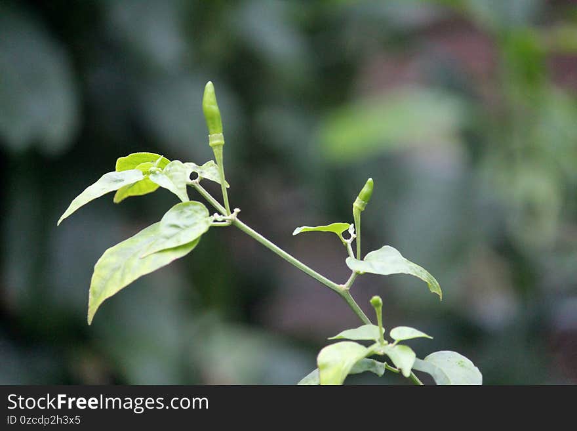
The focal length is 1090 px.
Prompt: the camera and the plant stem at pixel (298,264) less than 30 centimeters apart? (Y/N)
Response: N

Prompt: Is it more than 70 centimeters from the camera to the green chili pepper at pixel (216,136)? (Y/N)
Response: N

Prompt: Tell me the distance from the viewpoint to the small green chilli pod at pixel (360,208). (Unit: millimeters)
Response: about 377 millimeters

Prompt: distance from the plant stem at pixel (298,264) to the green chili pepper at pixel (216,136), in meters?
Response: about 0.054 meters

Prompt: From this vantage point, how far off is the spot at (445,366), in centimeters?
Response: about 37.3 centimeters

